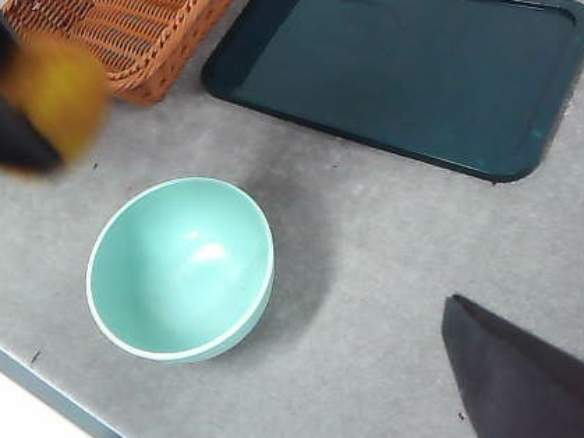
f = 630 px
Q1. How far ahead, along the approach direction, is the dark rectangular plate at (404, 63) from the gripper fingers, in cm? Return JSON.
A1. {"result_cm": 37.0}

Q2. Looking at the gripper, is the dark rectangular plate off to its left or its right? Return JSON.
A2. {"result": "right"}

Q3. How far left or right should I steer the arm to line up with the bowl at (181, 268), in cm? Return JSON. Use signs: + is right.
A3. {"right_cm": -2.1}

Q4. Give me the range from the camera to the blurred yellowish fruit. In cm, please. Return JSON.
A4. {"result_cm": 26.7}

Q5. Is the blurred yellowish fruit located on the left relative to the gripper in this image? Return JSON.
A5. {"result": true}

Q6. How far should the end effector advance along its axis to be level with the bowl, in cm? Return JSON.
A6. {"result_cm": 27.9}

